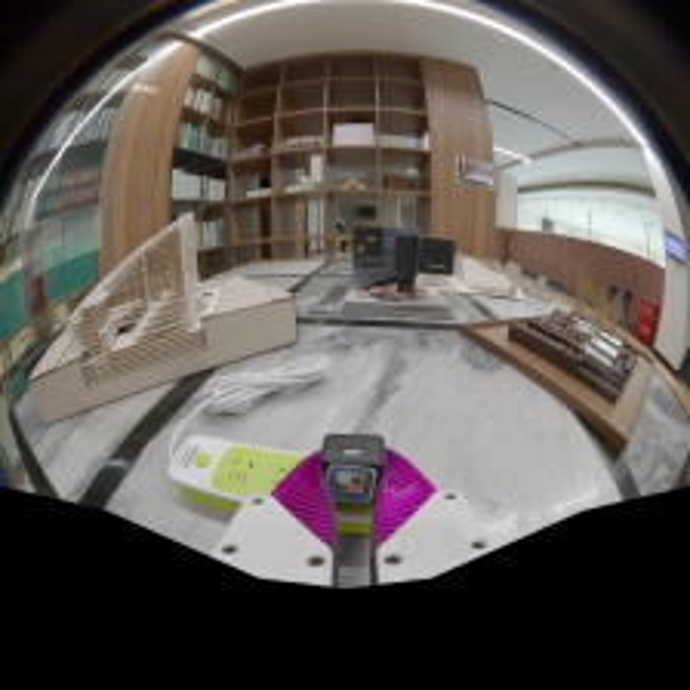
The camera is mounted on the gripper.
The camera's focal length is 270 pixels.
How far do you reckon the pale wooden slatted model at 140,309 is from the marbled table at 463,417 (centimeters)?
53.6 cm

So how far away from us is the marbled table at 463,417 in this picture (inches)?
11.7 in

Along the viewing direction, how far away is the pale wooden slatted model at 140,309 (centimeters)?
37.2 cm

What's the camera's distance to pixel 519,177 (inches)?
195.2 in

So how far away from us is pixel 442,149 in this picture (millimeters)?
2085 mm

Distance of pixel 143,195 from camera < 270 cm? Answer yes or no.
yes

